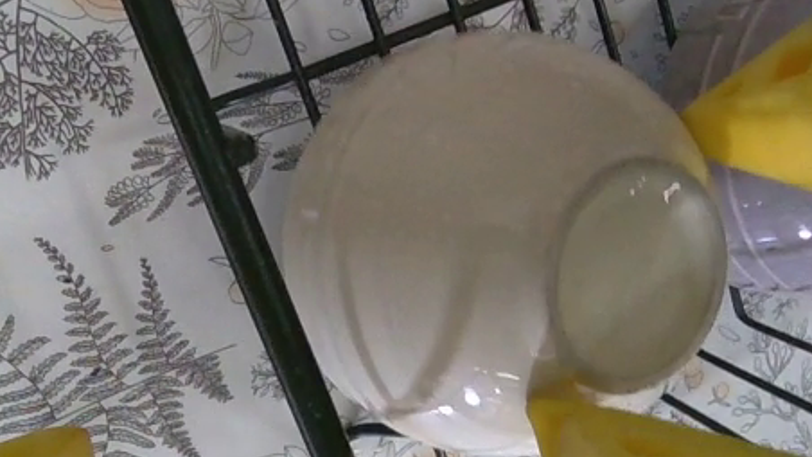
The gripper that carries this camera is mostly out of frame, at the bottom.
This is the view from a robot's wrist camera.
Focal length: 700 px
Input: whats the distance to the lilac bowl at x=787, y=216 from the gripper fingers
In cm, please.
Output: Approximately 18 cm
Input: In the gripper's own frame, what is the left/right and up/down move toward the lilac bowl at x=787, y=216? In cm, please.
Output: Right 14 cm; down 2 cm
